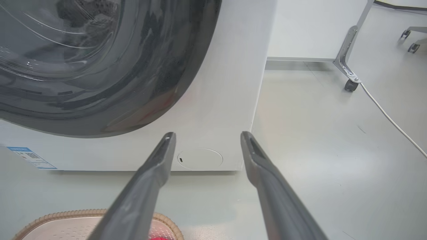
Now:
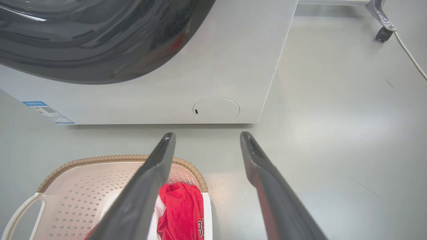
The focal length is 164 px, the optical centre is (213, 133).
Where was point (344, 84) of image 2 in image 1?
[320, 131]
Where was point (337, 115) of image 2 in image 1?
[316, 161]
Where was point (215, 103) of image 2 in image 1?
[199, 152]
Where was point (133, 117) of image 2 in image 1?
[118, 164]
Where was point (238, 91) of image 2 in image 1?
[220, 142]
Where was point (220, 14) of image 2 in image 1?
[200, 84]
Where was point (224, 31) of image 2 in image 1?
[204, 96]
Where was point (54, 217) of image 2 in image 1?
out of view
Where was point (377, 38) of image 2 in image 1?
[345, 89]
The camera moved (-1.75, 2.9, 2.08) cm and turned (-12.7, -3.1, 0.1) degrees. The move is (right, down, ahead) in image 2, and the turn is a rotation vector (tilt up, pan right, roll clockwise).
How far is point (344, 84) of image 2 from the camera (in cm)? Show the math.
Same point in image 1: (320, 131)
Lens distortion: small
With the camera's turn undone = (320, 131) rotated by (12.7, 3.1, -0.1) degrees = (336, 93)
Parallax in y = 93 - 84 = 9 px, too small to triangulate
Depth ≈ 55.7 cm
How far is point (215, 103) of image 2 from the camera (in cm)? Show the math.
Same point in image 1: (199, 152)
Lens distortion: small
With the camera's turn undone = (199, 152) rotated by (12.7, 3.1, -0.1) degrees = (208, 116)
Parallax in y = 116 - 103 = 13 px
Pixels from centre = 116 - 133 = -17 px
Depth = (focal length * move down - pixels from centre * move ahead) / parallax = (164 * 2.9 - (-17) * 2.08) / 13 = (475.6 - (-35.36)) / 13 = 510.96 / 13 = 39.3 cm
